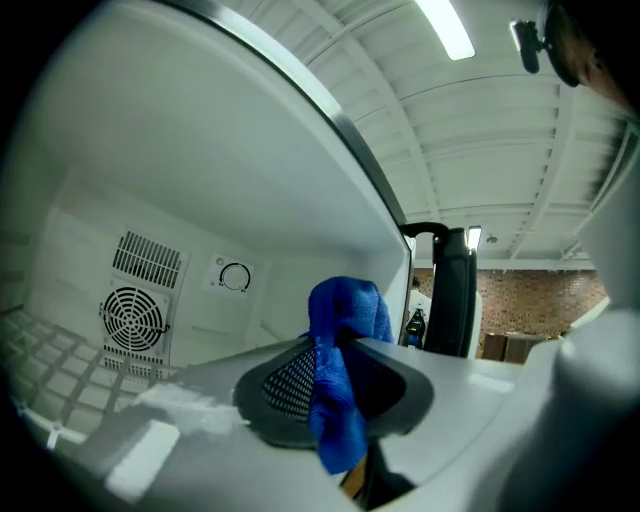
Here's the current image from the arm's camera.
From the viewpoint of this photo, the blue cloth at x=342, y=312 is 11 centimetres away.
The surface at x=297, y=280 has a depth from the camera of 19 centimetres.
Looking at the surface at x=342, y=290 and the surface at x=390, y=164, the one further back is the surface at x=390, y=164.
